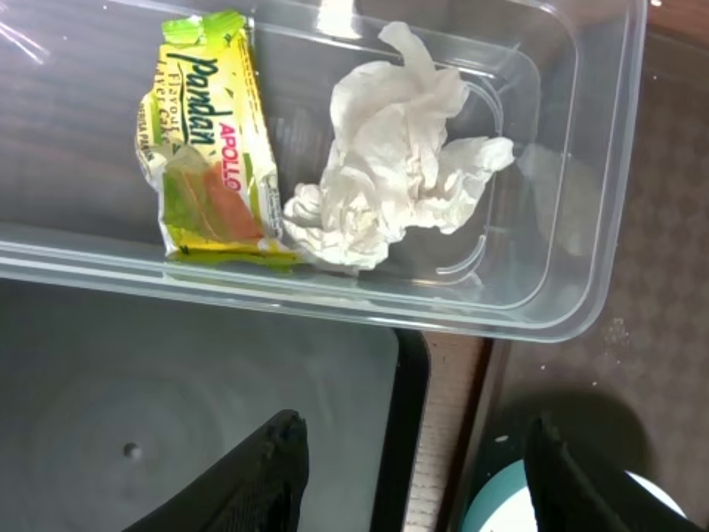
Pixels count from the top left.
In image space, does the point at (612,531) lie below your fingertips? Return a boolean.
true
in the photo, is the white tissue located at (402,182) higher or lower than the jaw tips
higher
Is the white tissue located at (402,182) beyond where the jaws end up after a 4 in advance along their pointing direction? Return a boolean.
true
